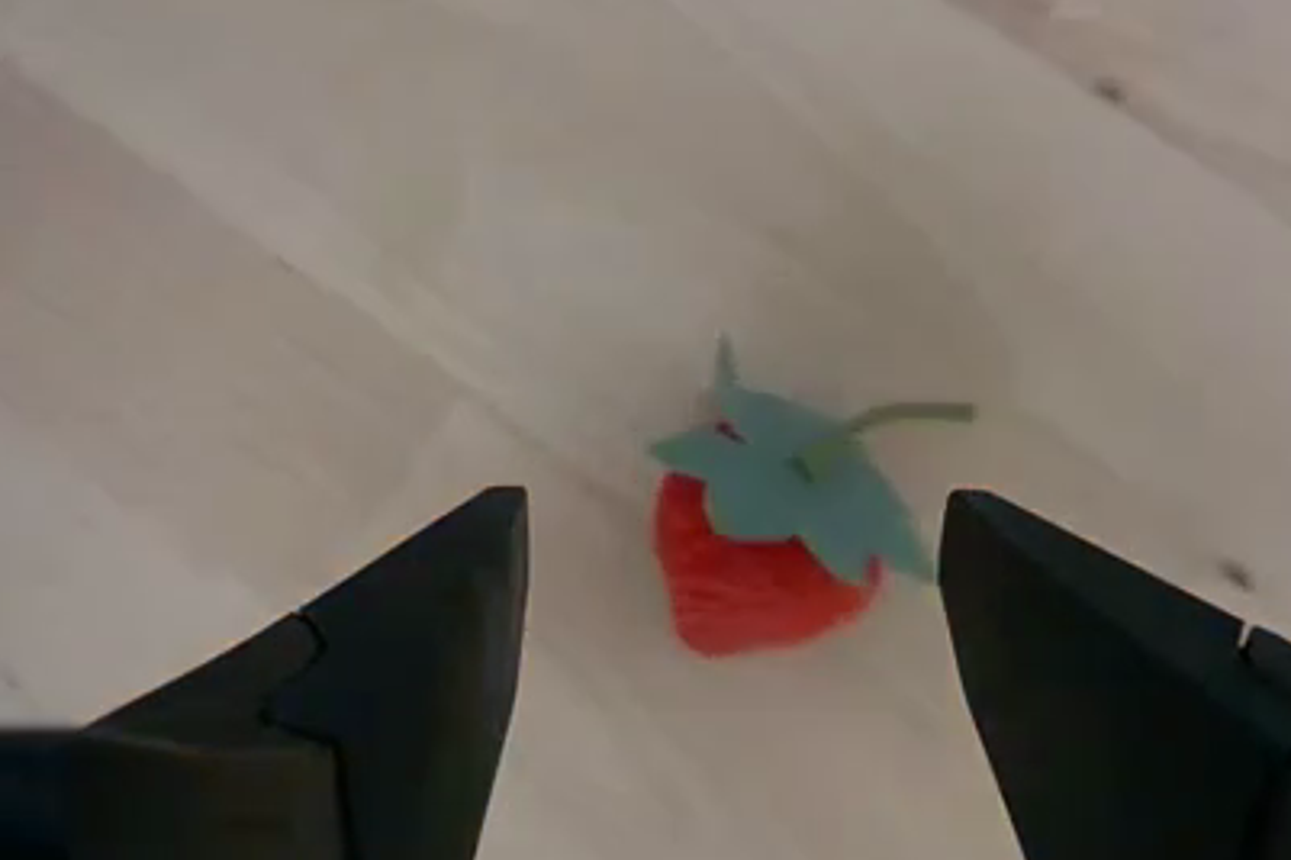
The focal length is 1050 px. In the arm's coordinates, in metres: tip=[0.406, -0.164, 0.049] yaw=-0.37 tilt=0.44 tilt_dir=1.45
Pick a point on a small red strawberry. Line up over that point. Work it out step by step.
Small red strawberry: pixel (783, 520)
Spot straight below the gripper: (750, 509)
Offset right in the picture ≈ 0.004 m
Offset up in the picture ≈ -0.002 m
Picture right, in the arm's axes = (cos(yaw), sin(yaw)) = (cos(-0.37), sin(-0.37)) = (0.932, -0.362)
Picture up, in the arm's axes = (-sin(yaw), cos(yaw)) = (0.362, 0.932)
Move = offset right · picture right + offset up · picture up = 0.004 · (0.932, -0.362) + (-0.002) · (0.362, 0.932) = (0.003, -0.003) m
Goal = tip + move = (0.406, -0.164) + (0.003, -0.003) = (0.409, -0.167) m
Distance to move = √(0.003² + (-0.003)²) = 0.004 m
Lined up before the move (within 0.02 m)? 0.004 < 0.02, so yes
